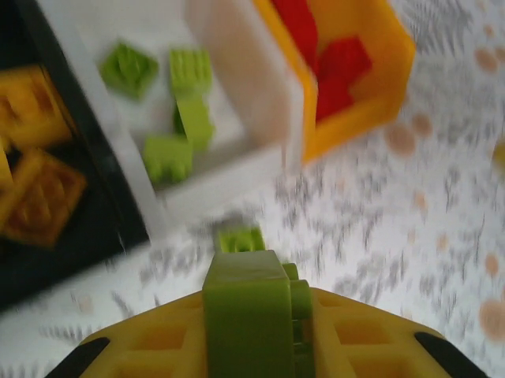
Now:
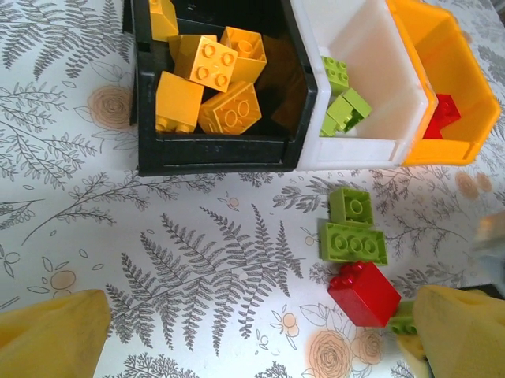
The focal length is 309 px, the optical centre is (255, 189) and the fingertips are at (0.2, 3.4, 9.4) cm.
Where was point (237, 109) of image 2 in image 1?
[41, 197]
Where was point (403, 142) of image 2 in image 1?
[290, 144]
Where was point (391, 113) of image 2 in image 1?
[268, 110]
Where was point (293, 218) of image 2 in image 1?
[172, 289]
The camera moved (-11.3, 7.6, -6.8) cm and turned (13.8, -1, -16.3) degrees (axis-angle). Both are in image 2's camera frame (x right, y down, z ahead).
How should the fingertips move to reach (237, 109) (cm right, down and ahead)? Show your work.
In image 1: (41, 197)
Lens distortion: small
Corrected for the turn = (41, 197) rotated by (-13.8, 1, 16.3) degrees = (42, 211)
Disparity in x = 42 - 237 = -195 px
Pixels from centre = 42 - 255 = -213 px
Depth = (focal length × move right - pixels from centre × move ahead) / disparity = (309 × (-11.3) - (-213) × (-6.8)) / (-195) = (-3491.7 - 1448.4) / (-195) = -4940.1 / (-195) = 25.3 cm
Right of the camera = (x - centre x) × depth / focal length = (237 - 255) × 25.3 / 309 = -1.5 cm
Down from the camera = (y - centre y) × depth / focal length = (109 - 189) × 25.3 / 309 = -6.6 cm
Offset = (right, down, depth) - fingertips = (-1.5, -6.6, 25.3) - (0.2, 3.4, 9.4) = (-1.7, -10.0, 15.9) cm
If I closed now, would that point be between the fingertips? no
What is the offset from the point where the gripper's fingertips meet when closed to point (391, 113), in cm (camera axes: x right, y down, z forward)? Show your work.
In image 1: (268, 110)
Lens distortion: small
Corrected for the turn = (268, 110) rotated by (-13.8, 1, 16.3) degrees = (284, 192)
Disparity in x = 284 - 391 = -107 px
Pixels from centre = 284 - 255 = 29 px
Depth = (focal length × move right - pixels from centre × move ahead) / disparity = (309 × (-11.3) - 29 × (-6.8)) / (-107) = (-3491.7 - (-197.2)) / (-107) = -3294.5 / (-107) = 30.8 cm
Right of the camera ≈ 13.7 cm
Down from the camera ≈ -7.6 cm
Offset = (right, down, depth) - fingertips = (13.7, -7.6, 30.8) - (0.2, 3.4, 9.4) = (13.5, -11.0, 21.4) cm
If I closed now, would that point be between the fingertips? no
